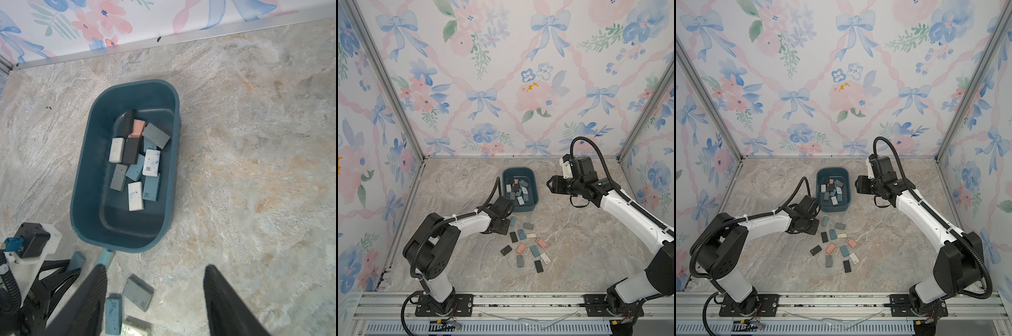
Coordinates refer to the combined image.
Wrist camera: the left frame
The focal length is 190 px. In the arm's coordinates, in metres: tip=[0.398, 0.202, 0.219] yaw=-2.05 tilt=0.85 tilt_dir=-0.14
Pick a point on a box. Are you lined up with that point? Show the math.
Box: pixel (85, 189)
Going straight down, the gripper lands at: (206, 250)
Offset right in the image ≈ -0.186 m
Offset up in the image ≈ 0.087 m
Image right, in the arm's axes = (cos(yaw), sin(yaw)) = (cos(-2.05), sin(-2.05)) = (-0.461, -0.887)
Image up, in the arm's axes = (-sin(yaw), cos(yaw)) = (0.887, -0.461)
Move = offset right * image right + offset up * image up = -0.186 * (-0.461, -0.887) + 0.087 * (0.887, -0.461) = (0.163, 0.125) m
New position = tip + move = (0.398, 0.202) + (0.163, 0.125) = (0.561, 0.327) m
Distance to move = sqrt(0.163^2 + 0.125^2) = 0.205 m
Lined up (within 0.02 m)? 0.205 >= 0.02, so no
